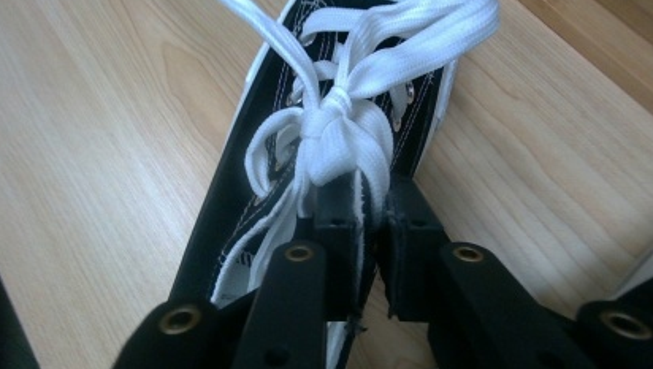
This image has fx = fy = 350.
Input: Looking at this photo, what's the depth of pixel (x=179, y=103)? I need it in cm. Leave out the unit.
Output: 18.5
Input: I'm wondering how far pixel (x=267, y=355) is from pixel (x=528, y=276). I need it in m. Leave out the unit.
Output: 0.143
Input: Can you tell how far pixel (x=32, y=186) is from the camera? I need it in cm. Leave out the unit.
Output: 17.4
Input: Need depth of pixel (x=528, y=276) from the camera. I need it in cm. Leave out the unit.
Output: 15.2
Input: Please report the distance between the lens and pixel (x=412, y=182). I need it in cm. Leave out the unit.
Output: 10.2
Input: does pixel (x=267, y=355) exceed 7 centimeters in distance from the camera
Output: no
